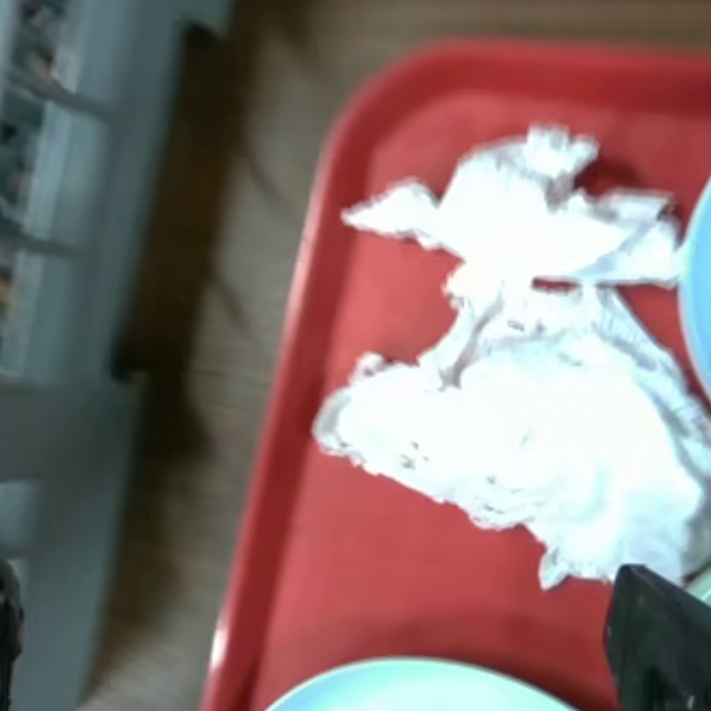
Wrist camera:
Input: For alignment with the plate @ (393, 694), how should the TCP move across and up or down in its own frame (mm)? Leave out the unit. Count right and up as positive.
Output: (+29, -153)
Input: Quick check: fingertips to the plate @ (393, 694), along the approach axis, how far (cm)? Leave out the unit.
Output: 10.6
